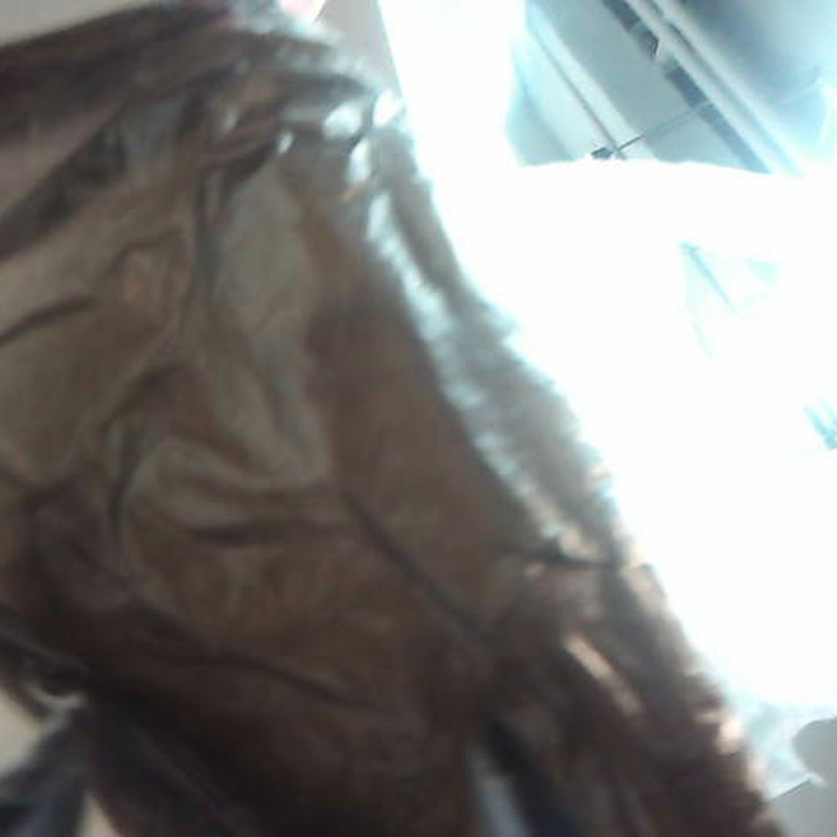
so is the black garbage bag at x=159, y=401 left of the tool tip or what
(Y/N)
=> Y.
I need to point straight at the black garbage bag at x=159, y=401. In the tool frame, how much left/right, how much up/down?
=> Left by 19 mm; up by 27 mm.
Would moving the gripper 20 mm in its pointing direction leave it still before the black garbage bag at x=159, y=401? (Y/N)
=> Y.
